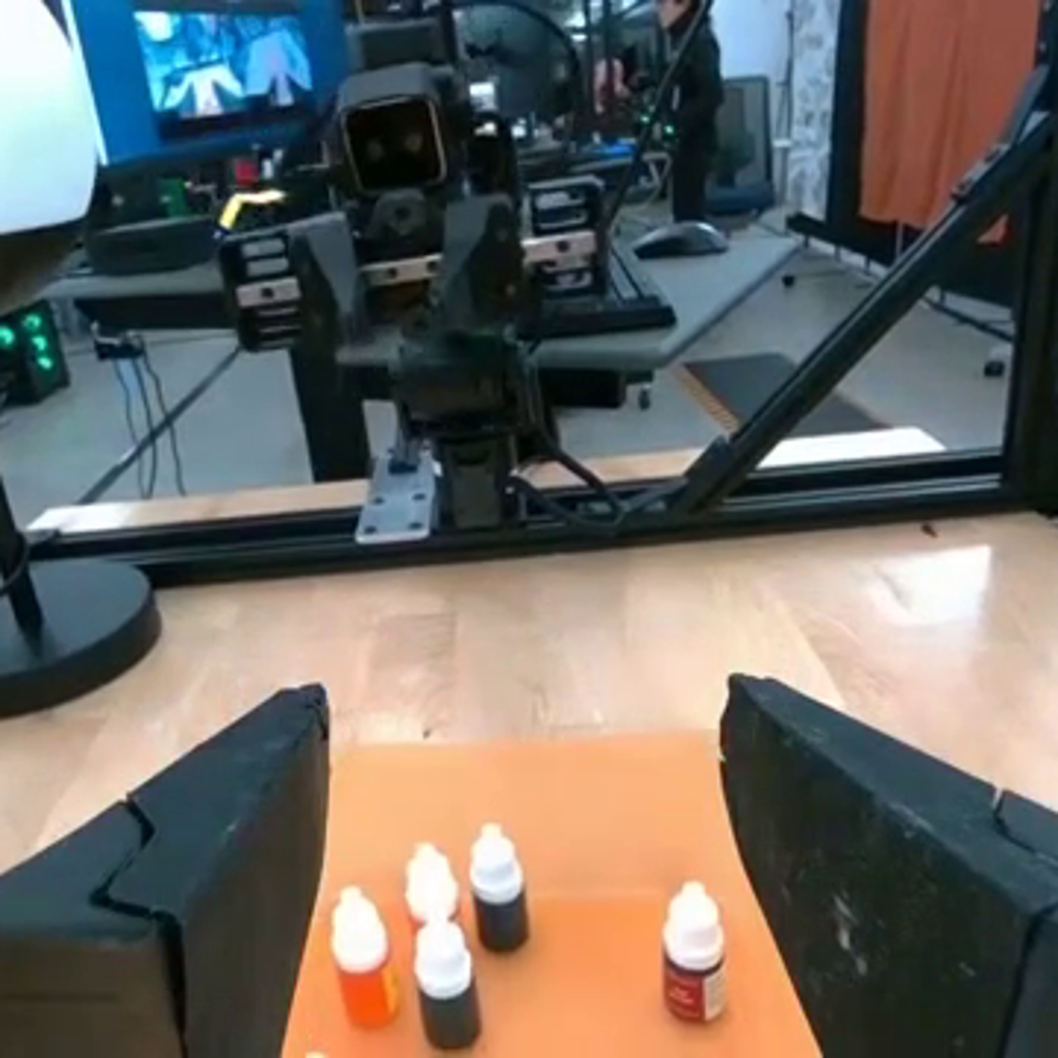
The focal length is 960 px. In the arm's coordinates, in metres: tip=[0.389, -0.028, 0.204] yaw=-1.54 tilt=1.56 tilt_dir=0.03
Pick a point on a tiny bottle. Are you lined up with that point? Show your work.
Tiny bottle: at (360, 941)
Spot straight below the gripper: below the image
Error right in the image ~ -0.051 m
Error up in the image ~ 0.145 m
Image right, in the arm's axes = (cos(yaw), sin(yaw)) = (cos(-1.54), sin(-1.54)) = (0.031, -1.000)
Image up, in the arm's axes = (-sin(yaw), cos(yaw)) = (1.000, 0.031)
Move = error right * image right + error up * image up = -0.051 * (0.031, -1.000) + 0.145 * (1.000, 0.031) = (0.143, 0.055) m
New position = tip + move = (0.389, -0.028) + (0.143, 0.055) = (0.532, 0.027) m
Distance to move = sqrt(0.143**2 + 0.055**2) = 0.153 m
Lined up (within 0.02 m)? 0.153 >= 0.02, so no
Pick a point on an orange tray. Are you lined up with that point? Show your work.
Orange tray: at (603, 803)
Spot straight below the gripper: below the image
Error right in the image ~ 0.036 m
Error up in the image ~ 0.191 m
Image right, in the arm's axes = (cos(yaw), sin(yaw)) = (cos(-1.54), sin(-1.54)) = (0.031, -1.000)
Image up, in the arm's axes = (-sin(yaw), cos(yaw)) = (1.000, 0.031)
Move = error right * image right + error up * image up = 0.036 * (0.031, -1.000) + 0.191 * (1.000, 0.031) = (0.192, -0.030) m
New position = tip + move = (0.389, -0.028) + (0.192, -0.030) = (0.581, -0.058) m
Distance to move = sqrt(0.192**2 + (-0.030)**2) = 0.194 m
Lined up (within 0.02 m)? 0.194 >= 0.02, so no
